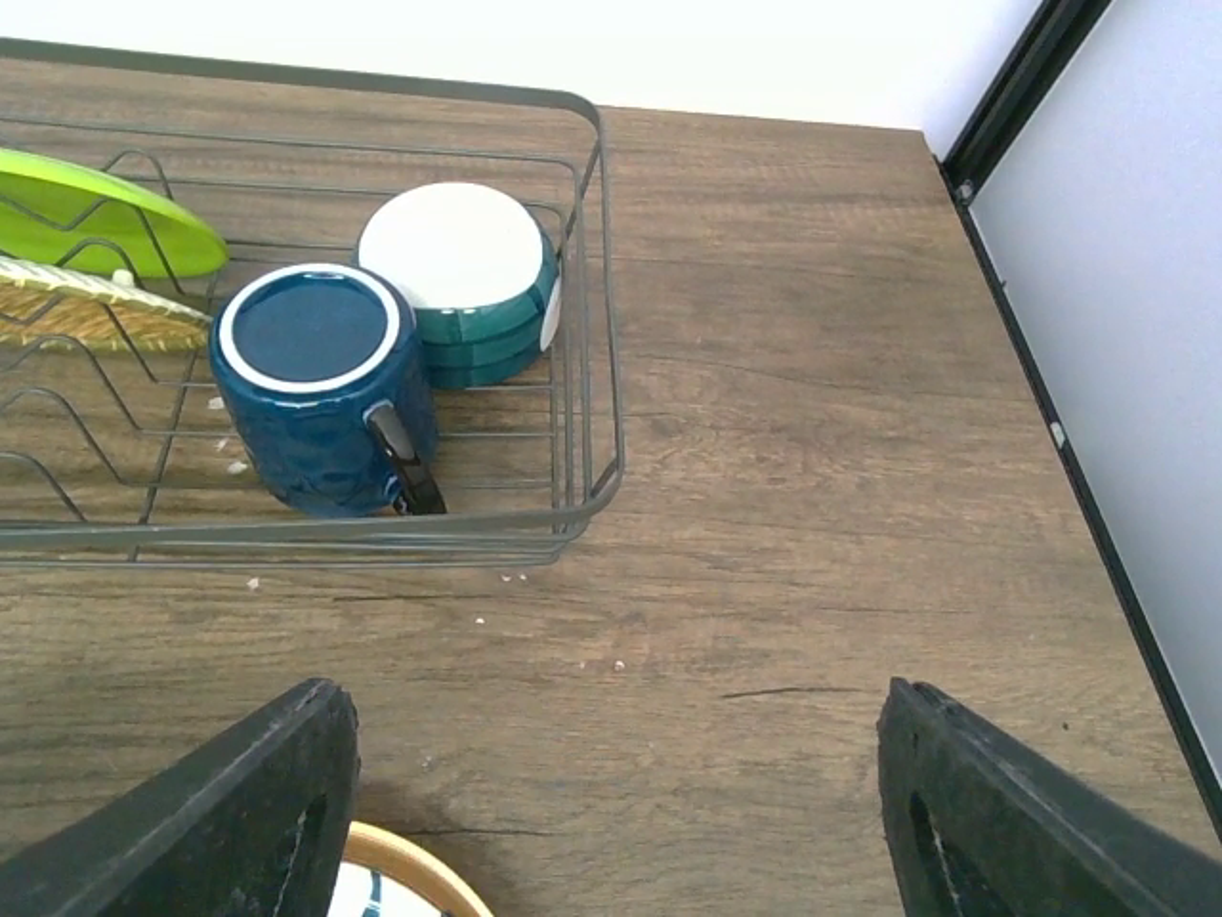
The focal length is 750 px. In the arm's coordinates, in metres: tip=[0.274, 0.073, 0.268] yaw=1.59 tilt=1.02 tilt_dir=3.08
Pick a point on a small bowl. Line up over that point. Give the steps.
Small bowl: at (413, 883)
Where the gripper would land: (544, 871)
Gap right in the image ≈ -0.050 m
Gap up in the image ≈ -0.006 m
Image right, in the arm's axes = (cos(yaw), sin(yaw)) = (cos(1.59), sin(1.59)) = (-0.019, 1.000)
Image up, in the arm's axes = (-sin(yaw), cos(yaw)) = (-1.000, -0.019)
Move = gap right × image right + gap up × image up = -0.050 × (-0.019, 1.000) + (-0.006) × (-1.000, -0.019) = (0.007, -0.050) m
Goal = tip + move = (0.274, 0.073) + (0.007, -0.050) = (0.281, 0.023) m
Distance to move = √(0.007² + (-0.050)²) = 0.050 m
Lined up before moving (within 0.02 m)? 0.050 ≥ 0.02, so no
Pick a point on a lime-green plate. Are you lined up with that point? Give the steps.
Lime-green plate: at (58, 190)
Where the gripper would land: (544, 871)
Gap right in the image ≈ -0.230 m
Gap up in the image ≈ 0.249 m
Image right, in the arm's axes = (cos(yaw), sin(yaw)) = (cos(1.59), sin(1.59)) = (-0.019, 1.000)
Image up, in the arm's axes = (-sin(yaw), cos(yaw)) = (-1.000, -0.019)
Move = gap right × image right + gap up × image up = -0.230 × (-0.019, 1.000) + 0.249 × (-1.000, -0.019) = (-0.245, -0.235) m
Goal = tip + move = (0.274, 0.073) + (-0.245, -0.235) = (0.029, -0.162) m
Distance to move = √((-0.245)² + (-0.235)²) = 0.339 m
Lined up (within 0.02 m)? 0.339 ≥ 0.02, so no
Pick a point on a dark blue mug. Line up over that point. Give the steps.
Dark blue mug: at (316, 358)
Where the gripper would land: (544, 871)
Gap right in the image ≈ -0.105 m
Gap up in the image ≈ 0.172 m
Image right, in the arm's axes = (cos(yaw), sin(yaw)) = (cos(1.59), sin(1.59)) = (-0.019, 1.000)
Image up, in the arm's axes = (-sin(yaw), cos(yaw)) = (-1.000, -0.019)
Move = gap right × image right + gap up × image up = -0.105 × (-0.019, 1.000) + 0.172 × (-1.000, -0.019) = (-0.170, -0.108) m
Goal = tip + move = (0.274, 0.073) + (-0.170, -0.108) = (0.104, -0.035) m
Distance to move = √((-0.170)² + (-0.108)²) = 0.201 m
Lined up before moving (within 0.02 m)? 0.201 ≥ 0.02, so no
